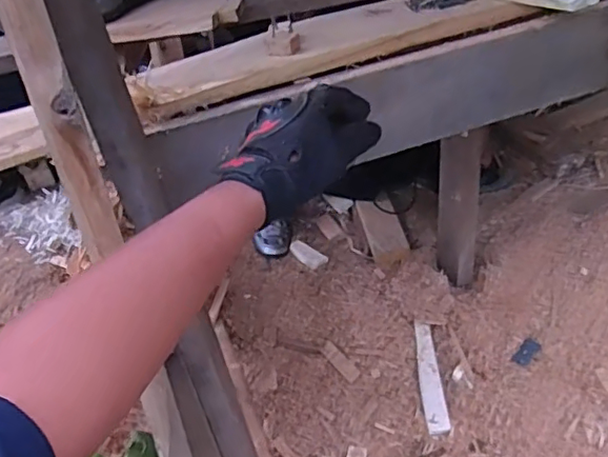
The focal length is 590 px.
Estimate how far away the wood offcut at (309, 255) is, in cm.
151.5
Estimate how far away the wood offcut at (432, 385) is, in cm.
130.3
